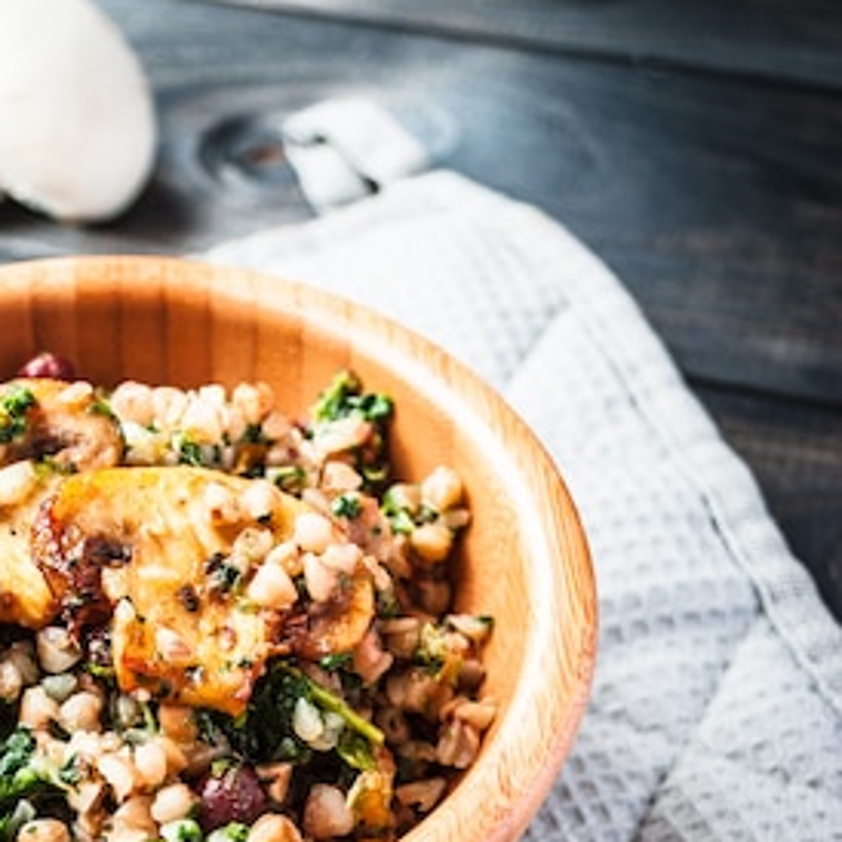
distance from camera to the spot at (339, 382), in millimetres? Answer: About 448 millimetres.
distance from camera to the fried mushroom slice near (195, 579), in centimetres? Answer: About 41 centimetres.
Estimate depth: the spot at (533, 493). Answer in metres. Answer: About 0.42 metres.
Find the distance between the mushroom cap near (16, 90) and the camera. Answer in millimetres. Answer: About 539 millimetres.
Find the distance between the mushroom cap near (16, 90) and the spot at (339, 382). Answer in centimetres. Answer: About 13 centimetres.
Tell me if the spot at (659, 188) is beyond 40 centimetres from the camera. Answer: Yep.
